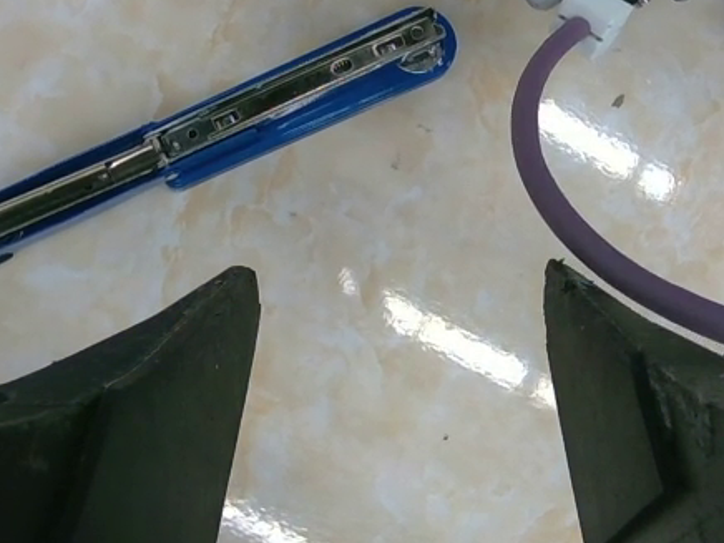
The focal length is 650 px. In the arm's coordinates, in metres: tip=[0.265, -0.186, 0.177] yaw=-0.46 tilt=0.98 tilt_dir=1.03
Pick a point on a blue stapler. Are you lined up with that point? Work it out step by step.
Blue stapler: at (402, 52)
Where the gripper would land if lowered straight down: (361, 274)
Offset right in the picture ~ 0.016 m
Offset up in the picture ~ 0.098 m
Picture right, in the arm's axes = (cos(yaw), sin(yaw)) = (cos(-0.46), sin(-0.46)) = (0.896, -0.444)
Picture up, in the arm's axes = (-sin(yaw), cos(yaw)) = (0.444, 0.896)
Move = offset right * picture right + offset up * picture up = 0.016 * (0.896, -0.444) + 0.098 * (0.444, 0.896) = (0.058, 0.081) m
New position = tip + move = (0.265, -0.186) + (0.058, 0.081) = (0.323, -0.105) m
Length of the move = sqrt(0.058**2 + 0.081**2) = 0.100 m
Lined up (within 0.02 m)? 0.100 >= 0.02, so no
